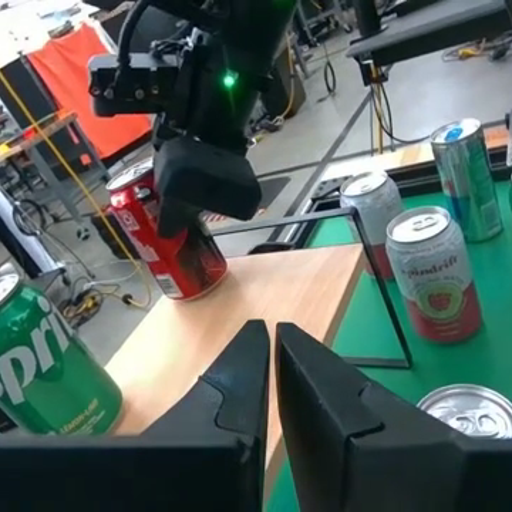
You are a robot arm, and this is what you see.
Looking through the camera, the blue-and-silver Red Bull can at 457,141 is about 48.8cm away.
In the real world, the longest dimension of the blue-and-silver Red Bull can at 457,141 is about 14.1cm.
Of the red Coca-Cola can at 185,260 and the green Sprite can at 17,349, the one nearer the lens is the green Sprite can.
